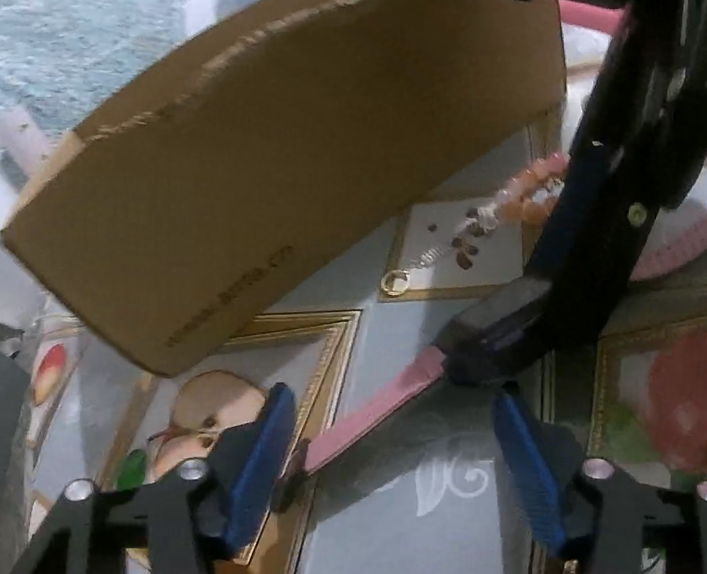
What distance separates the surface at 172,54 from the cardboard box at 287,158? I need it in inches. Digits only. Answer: 8.8
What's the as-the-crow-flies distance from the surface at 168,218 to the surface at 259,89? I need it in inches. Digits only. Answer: 2.4
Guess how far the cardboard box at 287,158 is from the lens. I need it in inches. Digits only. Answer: 6.3
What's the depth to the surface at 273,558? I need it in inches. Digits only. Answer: 4.7
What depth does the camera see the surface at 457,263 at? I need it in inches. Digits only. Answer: 6.8
